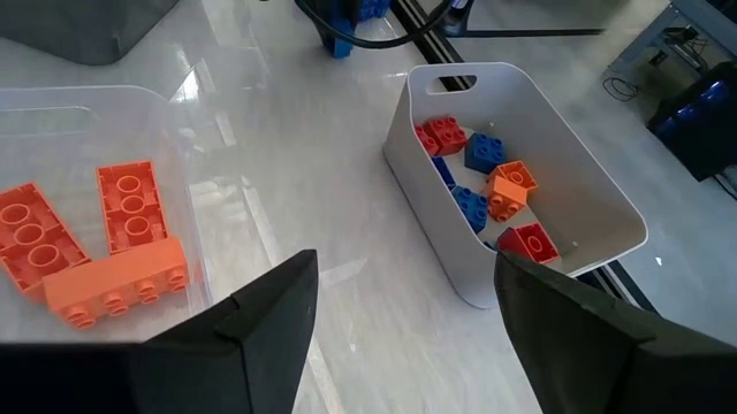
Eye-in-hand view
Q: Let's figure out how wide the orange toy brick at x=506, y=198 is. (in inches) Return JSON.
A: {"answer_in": 1.4}
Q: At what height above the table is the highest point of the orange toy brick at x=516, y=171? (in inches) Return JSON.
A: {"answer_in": 1.2}
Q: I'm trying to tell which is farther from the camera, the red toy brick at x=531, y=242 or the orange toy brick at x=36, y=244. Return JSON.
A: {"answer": "red toy brick"}
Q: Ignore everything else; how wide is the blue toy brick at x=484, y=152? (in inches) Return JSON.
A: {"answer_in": 1.6}
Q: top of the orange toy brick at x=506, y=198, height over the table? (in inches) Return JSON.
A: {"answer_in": 1.4}
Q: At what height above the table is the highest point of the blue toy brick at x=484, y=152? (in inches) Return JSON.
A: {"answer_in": 1.0}
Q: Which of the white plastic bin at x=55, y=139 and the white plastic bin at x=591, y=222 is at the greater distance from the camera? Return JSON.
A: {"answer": "white plastic bin at x=591, y=222"}
